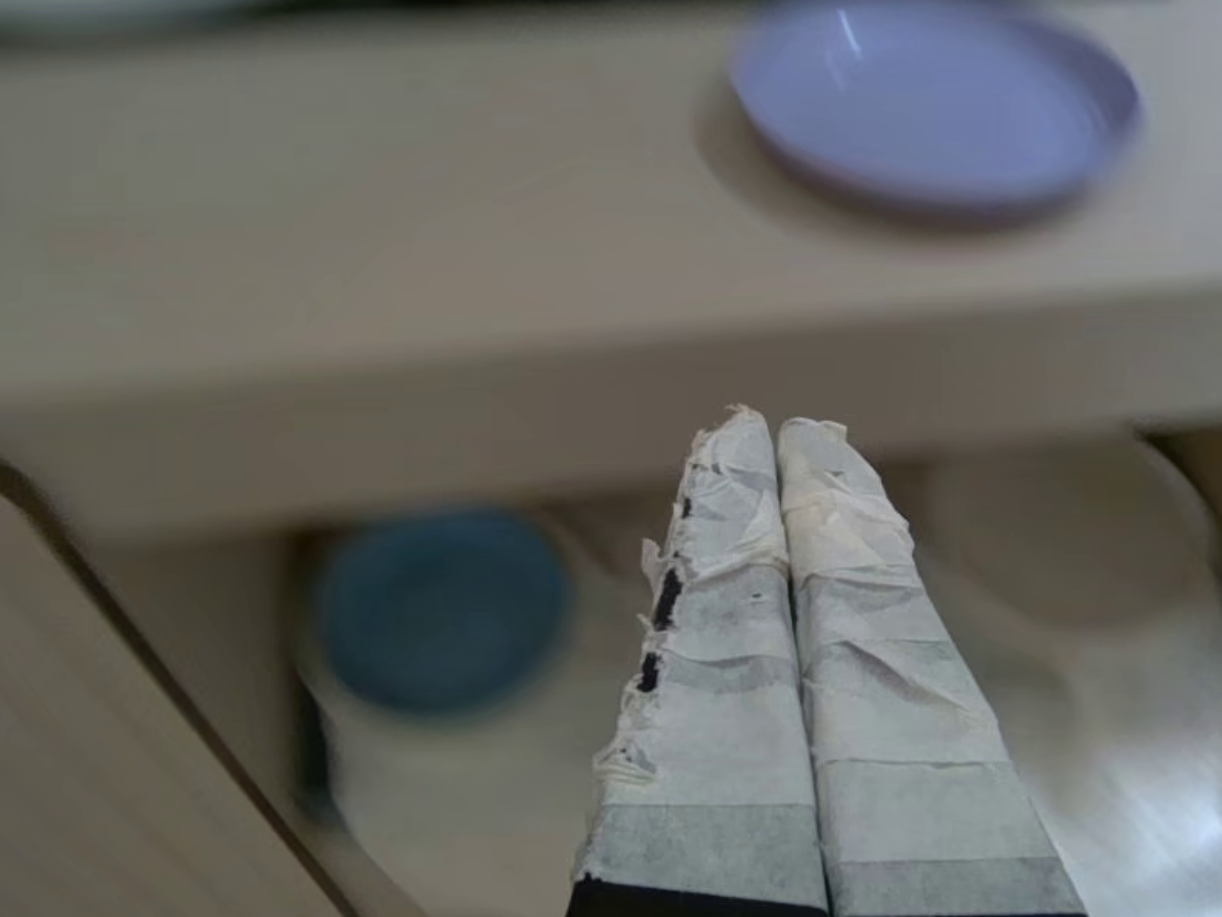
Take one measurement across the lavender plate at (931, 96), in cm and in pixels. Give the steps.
Physical size ≈ 19.3 cm
Edge pixels: (734, 87), (1139, 106)
Size in pixels = √((1139 - 734)² + (106 - 87)²) = 405 px
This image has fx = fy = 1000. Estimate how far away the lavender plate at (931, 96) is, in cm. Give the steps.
Distance = focal length × physical size / size in pixels = 1000 × 19.3 / 405 = 47.7 cm
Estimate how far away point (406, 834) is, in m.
0.726
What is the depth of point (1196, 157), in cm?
49.1
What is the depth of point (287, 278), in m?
0.412
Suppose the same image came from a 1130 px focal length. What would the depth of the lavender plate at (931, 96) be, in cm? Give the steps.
Distance = focal length × physical size / size in pixels = 1130 × 19.3 / 405 = 53.8 cm
